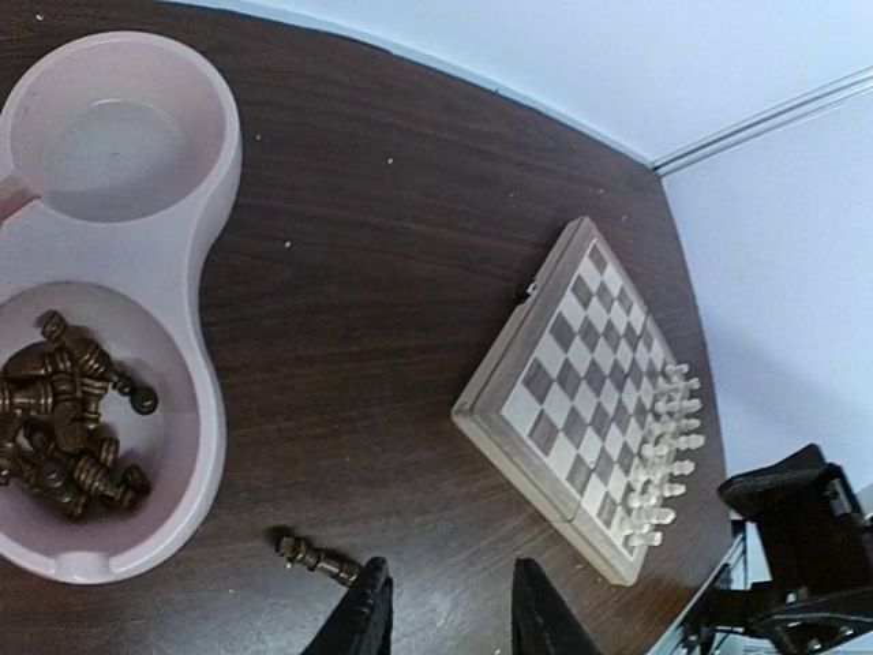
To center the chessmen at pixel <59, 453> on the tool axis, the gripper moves 18.8 centimetres left and 2.8 centimetres down.
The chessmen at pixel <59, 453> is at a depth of 16.0 centimetres.
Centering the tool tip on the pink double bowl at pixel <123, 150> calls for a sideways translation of 19.8 centimetres left.
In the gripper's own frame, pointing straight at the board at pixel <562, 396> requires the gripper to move down.
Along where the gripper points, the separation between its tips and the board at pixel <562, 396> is 27.0 centimetres.
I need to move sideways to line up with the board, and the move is 9.4 centimetres right.
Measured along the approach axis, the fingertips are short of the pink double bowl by 17.5 centimetres.
